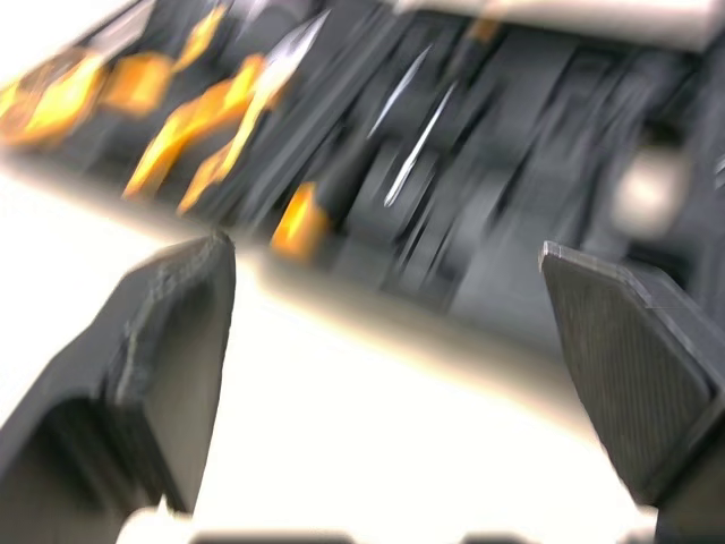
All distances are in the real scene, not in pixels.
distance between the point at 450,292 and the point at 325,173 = 90 mm.
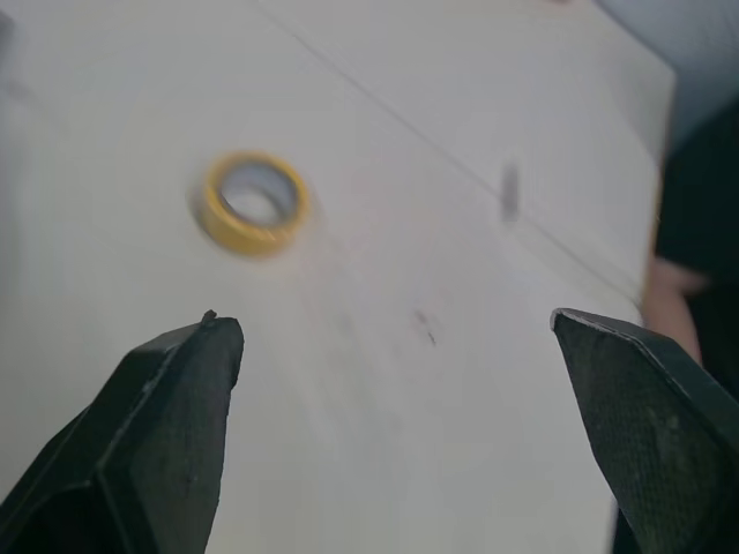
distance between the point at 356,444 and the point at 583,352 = 125 mm.
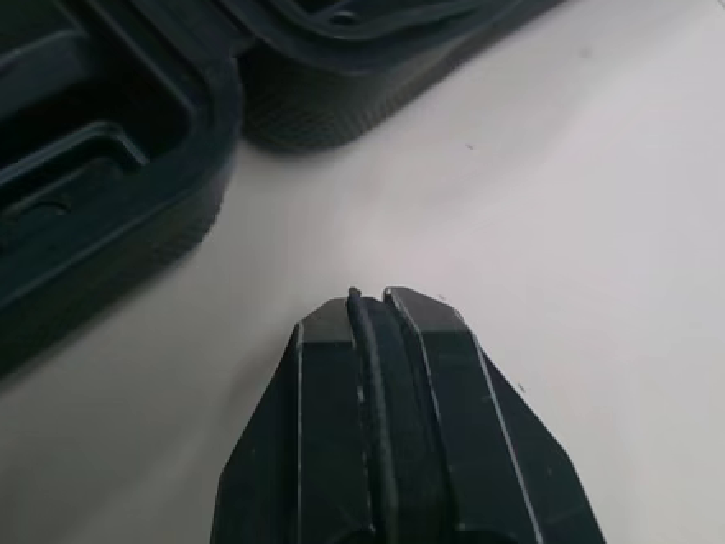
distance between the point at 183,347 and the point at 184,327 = 3 mm.
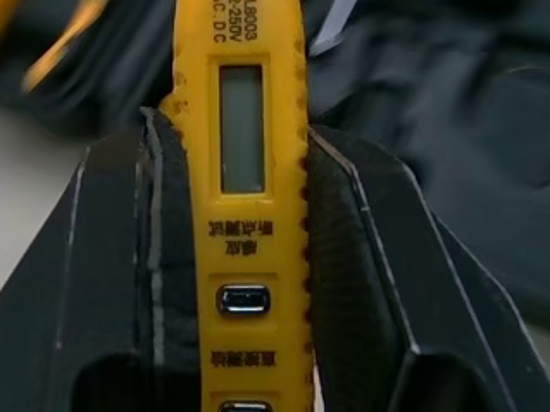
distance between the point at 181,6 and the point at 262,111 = 19 mm.
